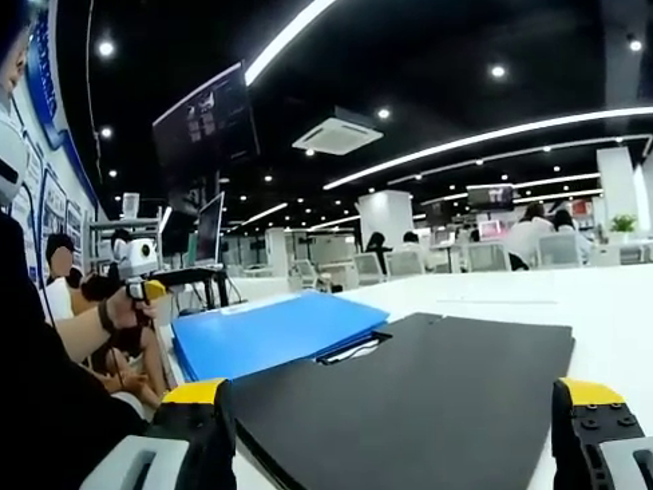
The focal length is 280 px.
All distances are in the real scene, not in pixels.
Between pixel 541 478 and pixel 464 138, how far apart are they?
186.72 inches

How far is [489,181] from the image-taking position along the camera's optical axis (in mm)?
5196

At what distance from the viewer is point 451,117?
3.56 m

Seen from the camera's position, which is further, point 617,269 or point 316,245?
point 316,245

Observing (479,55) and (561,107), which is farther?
(561,107)

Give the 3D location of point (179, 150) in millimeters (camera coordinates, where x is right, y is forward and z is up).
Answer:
(-648, 1054, 398)

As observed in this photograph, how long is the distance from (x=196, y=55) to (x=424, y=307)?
2881mm

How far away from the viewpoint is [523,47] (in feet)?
6.16

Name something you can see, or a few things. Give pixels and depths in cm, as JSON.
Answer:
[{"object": "blue folder", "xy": [274, 332], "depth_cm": 39.8}]

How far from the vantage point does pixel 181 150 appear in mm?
1053

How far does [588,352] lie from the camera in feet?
0.64

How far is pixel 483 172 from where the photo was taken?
16.784 ft

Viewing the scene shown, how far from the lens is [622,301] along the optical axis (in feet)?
0.95

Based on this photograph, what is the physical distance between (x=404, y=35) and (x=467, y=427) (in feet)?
9.70

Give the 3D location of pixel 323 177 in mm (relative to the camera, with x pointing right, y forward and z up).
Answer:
(-94, 5550, 1339)

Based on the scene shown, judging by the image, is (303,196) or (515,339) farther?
(303,196)

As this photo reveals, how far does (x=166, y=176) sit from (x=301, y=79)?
2.28 meters

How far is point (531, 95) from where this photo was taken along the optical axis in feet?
8.73
